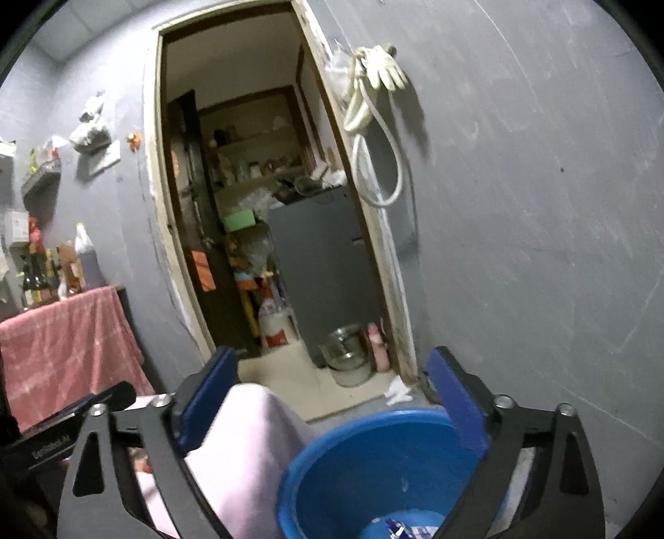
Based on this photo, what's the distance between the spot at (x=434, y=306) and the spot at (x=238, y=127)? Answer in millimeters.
2106
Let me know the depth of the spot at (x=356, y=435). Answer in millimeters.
329
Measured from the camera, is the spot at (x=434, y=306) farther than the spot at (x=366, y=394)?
No.
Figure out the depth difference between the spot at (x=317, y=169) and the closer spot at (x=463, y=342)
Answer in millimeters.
1131
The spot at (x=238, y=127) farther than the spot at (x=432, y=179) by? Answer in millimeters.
1219
